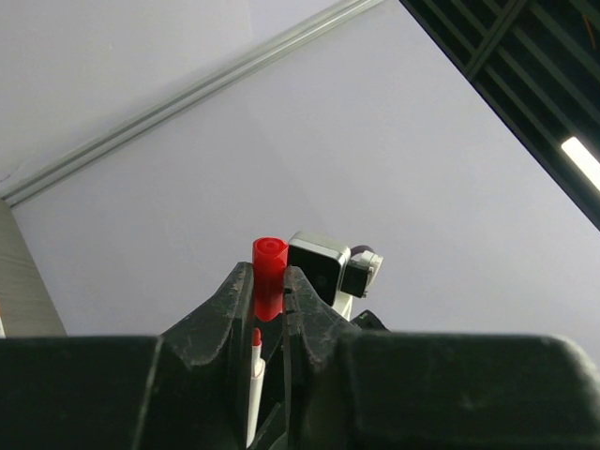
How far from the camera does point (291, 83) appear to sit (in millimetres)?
847

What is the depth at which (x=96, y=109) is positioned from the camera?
27.96 inches

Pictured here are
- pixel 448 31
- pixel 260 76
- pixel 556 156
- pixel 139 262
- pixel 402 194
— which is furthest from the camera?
pixel 448 31

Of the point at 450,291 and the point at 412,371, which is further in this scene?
the point at 450,291

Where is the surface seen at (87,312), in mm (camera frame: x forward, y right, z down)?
(703, -384, 158)

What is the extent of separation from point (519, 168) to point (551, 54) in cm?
170.8

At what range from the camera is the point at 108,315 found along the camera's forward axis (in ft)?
2.308

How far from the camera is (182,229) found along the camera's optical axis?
0.754 m

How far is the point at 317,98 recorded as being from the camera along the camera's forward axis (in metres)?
0.839

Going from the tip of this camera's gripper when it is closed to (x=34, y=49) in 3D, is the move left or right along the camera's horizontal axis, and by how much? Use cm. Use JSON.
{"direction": "left", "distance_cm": 36.4}

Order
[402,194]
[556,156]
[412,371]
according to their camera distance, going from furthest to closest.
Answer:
1. [556,156]
2. [402,194]
3. [412,371]

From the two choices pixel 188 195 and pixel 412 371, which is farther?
pixel 188 195

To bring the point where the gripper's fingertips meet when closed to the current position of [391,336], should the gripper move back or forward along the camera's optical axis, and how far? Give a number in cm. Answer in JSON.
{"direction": "back", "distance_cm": 11.4}

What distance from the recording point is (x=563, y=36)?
77.36 inches

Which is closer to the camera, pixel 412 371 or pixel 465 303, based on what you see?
pixel 412 371

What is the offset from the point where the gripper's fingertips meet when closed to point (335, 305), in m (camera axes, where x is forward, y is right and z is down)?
(0.126, 0.036, 0.035)

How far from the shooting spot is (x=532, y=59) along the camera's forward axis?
2.242 m

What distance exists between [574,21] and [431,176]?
1.768 metres

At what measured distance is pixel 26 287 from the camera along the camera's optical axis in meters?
0.631

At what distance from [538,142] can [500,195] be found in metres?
1.879

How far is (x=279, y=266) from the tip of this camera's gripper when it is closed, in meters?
0.014

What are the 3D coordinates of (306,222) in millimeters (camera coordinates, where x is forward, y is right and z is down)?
(766, 10, -4)

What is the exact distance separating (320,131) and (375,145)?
11.3cm

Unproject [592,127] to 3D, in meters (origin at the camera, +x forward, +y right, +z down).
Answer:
(2.133, 1.472, -0.490)

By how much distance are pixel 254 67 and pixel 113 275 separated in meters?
0.502

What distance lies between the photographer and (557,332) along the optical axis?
72.7cm

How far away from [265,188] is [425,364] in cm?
75.7
